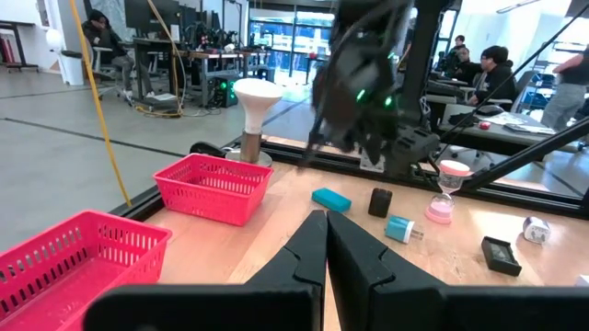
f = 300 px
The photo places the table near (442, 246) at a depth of 1.4 feet.
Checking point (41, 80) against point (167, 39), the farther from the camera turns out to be point (41, 80).
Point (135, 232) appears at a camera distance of 1.0 feet.
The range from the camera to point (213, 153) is 2.0 feet.
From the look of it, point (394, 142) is 1.3 feet from the camera.
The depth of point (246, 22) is 13.3 feet.
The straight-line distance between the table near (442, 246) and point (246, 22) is 14.1 feet.
